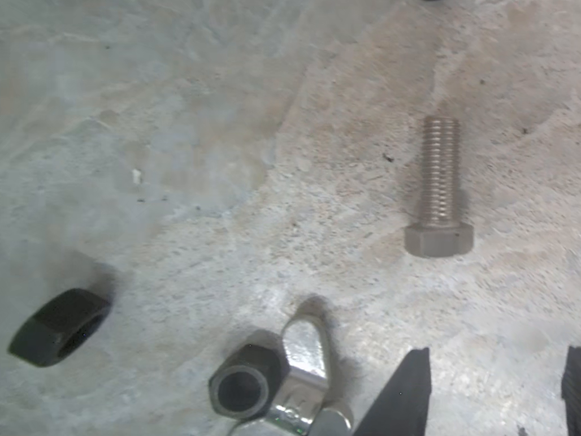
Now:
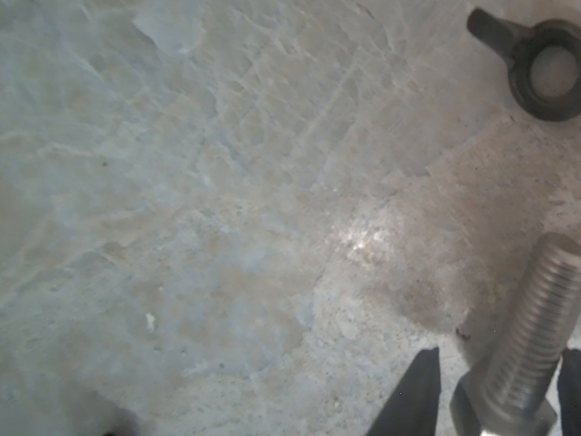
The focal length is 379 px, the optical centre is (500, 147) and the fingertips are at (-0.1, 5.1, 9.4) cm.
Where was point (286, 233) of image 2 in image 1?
[254, 91]
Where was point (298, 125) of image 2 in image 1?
[264, 12]
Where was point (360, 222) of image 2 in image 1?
[310, 79]
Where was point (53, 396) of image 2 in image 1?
[32, 262]
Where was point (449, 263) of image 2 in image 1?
[374, 104]
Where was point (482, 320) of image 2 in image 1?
[401, 145]
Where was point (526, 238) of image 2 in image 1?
[424, 82]
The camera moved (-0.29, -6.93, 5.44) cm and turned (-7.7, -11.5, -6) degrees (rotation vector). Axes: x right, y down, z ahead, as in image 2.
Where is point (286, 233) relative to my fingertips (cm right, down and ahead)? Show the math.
In image 1: (254, 91)
Lens distortion: small
Corrected for the turn = (254, 91) rotated by (7.7, 11.5, 6) degrees = (354, 26)
Parallax in y = 26 - 233 = -207 px
Pixels from centre = 26 - 147 = -121 px
Depth = (focal length × move down - pixels from centre × move ahead) / parallax = (379 × (-6.93) - (-121) × 5.44) / (-207) = (-2626.47 - (-658.24)) / (-207) = -1968.23 / (-207) = 9.5 cm
Right of the camera ≈ -5.3 cm
Down from the camera ≈ 2.0 cm
From the fingertips = (right, down, depth) - fingertips = (-5.3, 2.0, 9.5) - (-0.1, 5.1, 9.4) = (-5.2, -3.1, 0.1) cm
Is that point where the fingertips would close? no
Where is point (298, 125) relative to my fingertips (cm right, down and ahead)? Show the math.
In image 1: (264, 12)
Lens distortion: small
Corrected for the turn = (264, 12) rotated by (7.7, 11.5, 6) degrees = (365, -52)
Parallax in y = -52 - 125 = -177 px
Pixels from centre = -52 - 147 = -199 px
Depth = (focal length × move down - pixels from centre × move ahead) / parallax = (379 × (-6.93) - (-199) × 5.44) / (-177) = (-2626.47 - (-1082.56)) / (-177) = -1543.91 / (-177) = 8.7 cm
Right of the camera = (x - centre x) × depth / focal length = (298 - 500) × 8.7 / 379 = -4.6 cm
Down from the camera = (y - centre y) × depth / focal length = (125 - 147) × 8.7 / 379 = -0.5 cm
From the fingertips = (right, down, depth) - fingertips = (-4.6, -0.5, 8.7) - (-0.1, 5.1, 9.4) = (-4.5, -5.6, -0.7) cm
Is that point where the fingertips would close? no
